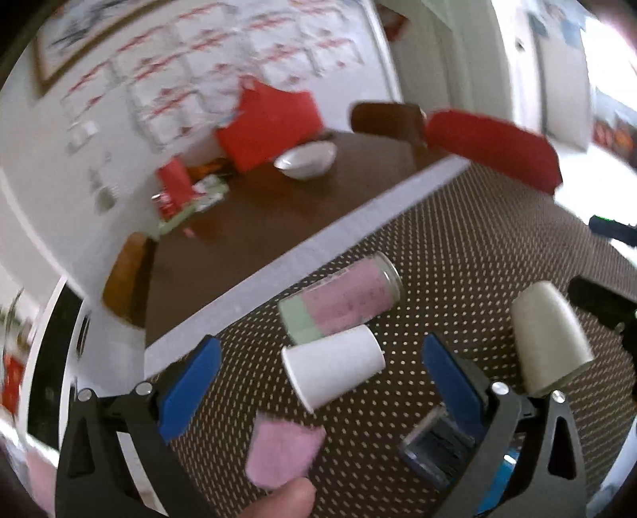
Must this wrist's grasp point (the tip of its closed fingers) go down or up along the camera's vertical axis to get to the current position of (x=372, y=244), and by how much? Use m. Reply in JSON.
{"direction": "up", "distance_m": 0.070}

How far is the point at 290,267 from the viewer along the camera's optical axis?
0.411 m

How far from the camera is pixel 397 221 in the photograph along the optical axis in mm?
406

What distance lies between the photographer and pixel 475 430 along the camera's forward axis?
55 mm

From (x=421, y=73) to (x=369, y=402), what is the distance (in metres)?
2.421

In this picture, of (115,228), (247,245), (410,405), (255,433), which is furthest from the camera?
(115,228)

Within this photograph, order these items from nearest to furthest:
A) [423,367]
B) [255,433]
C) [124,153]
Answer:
[255,433], [423,367], [124,153]

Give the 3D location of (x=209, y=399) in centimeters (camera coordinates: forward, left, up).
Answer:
(28.1, 15.5, -18.5)

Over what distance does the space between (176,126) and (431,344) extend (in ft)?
3.792

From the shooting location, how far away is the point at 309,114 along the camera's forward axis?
86.1 cm

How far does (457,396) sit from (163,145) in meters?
1.185

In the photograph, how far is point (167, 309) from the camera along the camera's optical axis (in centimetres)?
45.1

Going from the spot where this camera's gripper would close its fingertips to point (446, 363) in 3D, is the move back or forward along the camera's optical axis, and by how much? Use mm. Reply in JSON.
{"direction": "back", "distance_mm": 48}

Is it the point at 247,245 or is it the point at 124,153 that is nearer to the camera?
the point at 247,245

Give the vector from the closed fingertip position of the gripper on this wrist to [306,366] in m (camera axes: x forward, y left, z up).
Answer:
(0.079, 0.012, -0.055)

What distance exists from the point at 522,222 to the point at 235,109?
1106 millimetres

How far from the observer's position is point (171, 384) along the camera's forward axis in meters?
0.068

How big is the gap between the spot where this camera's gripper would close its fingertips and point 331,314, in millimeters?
127

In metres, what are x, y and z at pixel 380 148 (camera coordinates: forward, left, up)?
(0.651, -0.180, 0.352)

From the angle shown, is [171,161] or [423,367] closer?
[423,367]

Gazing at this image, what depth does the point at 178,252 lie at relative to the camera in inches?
24.08

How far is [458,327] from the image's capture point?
249 millimetres

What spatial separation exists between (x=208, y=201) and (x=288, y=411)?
74.0 centimetres

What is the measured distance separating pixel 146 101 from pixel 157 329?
0.948 metres

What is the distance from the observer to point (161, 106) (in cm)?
70.3

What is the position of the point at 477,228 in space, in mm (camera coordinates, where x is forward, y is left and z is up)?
(335, -257, 62)

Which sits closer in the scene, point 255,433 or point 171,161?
point 255,433
